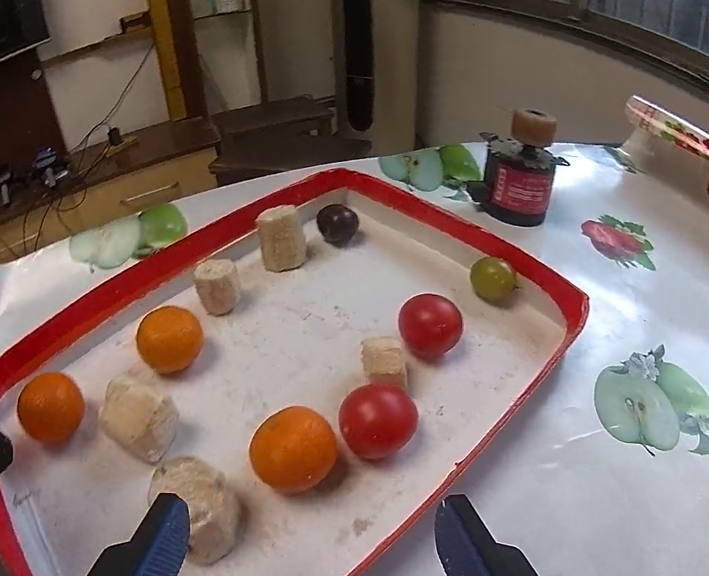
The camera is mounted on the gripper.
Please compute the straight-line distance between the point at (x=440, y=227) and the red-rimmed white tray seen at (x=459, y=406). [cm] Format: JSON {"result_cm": 13.0}
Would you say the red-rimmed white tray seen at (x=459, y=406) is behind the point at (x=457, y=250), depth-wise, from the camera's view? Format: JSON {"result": false}
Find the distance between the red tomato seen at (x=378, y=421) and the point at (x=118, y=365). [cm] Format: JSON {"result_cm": 15.0}
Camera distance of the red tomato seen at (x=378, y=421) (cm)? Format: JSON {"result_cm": 17.6}
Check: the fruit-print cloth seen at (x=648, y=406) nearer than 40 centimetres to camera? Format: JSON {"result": true}
